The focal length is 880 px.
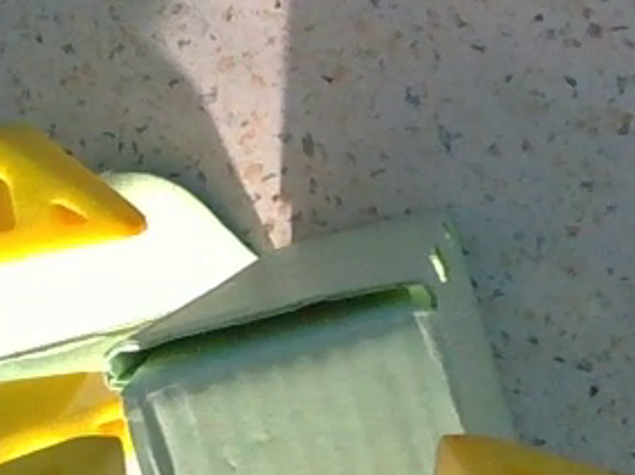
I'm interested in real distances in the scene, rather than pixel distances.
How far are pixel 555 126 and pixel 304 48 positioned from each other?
0.193 ft

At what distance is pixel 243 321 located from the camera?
10.9 cm

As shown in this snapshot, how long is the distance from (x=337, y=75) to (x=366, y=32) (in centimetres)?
1.2

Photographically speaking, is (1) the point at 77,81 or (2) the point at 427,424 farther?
(1) the point at 77,81

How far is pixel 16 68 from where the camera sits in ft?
0.72

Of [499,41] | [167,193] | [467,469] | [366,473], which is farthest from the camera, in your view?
[167,193]

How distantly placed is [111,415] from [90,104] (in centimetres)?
8.7

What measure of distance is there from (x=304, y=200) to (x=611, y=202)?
67 mm

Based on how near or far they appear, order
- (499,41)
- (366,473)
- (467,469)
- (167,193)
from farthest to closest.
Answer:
(167,193) → (499,41) → (366,473) → (467,469)

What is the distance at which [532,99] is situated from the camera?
0.19m

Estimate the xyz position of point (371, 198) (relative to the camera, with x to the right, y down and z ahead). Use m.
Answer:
(0.012, -0.009, 0.202)

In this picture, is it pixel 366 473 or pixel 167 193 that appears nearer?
pixel 366 473

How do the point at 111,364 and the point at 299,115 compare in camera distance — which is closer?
the point at 111,364

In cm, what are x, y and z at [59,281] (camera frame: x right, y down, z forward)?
(-6.6, 1.1, 22.3)

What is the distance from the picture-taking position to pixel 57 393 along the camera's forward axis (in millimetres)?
179

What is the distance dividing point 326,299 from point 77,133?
0.429ft

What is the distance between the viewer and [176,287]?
216 millimetres

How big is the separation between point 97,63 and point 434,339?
0.14 meters

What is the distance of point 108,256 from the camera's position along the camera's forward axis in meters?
0.22

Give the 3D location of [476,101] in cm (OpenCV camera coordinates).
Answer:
(3.5, -3.0, 19.3)

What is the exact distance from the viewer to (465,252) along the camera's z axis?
0.651ft

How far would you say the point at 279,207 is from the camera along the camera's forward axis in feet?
0.68

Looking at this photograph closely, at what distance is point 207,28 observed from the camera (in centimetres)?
20.7
